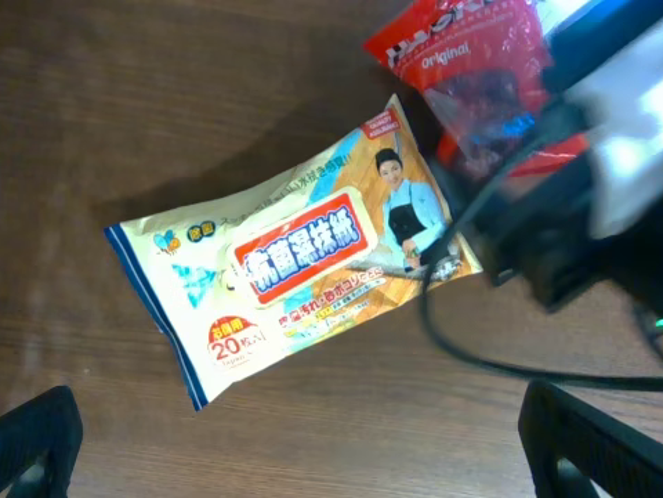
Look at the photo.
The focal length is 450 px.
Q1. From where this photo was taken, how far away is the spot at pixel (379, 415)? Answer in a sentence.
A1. It's about 33.1 centimeters away.

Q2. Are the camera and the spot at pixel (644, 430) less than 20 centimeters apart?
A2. no

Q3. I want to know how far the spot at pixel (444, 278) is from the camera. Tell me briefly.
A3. Approximately 31.6 centimeters.

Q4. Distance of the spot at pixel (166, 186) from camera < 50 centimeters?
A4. yes

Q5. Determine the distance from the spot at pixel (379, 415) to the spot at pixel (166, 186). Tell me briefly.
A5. Straight line: 23.0 centimeters.

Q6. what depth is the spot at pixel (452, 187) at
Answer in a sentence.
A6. The camera is 31.3 centimeters from the spot at pixel (452, 187).

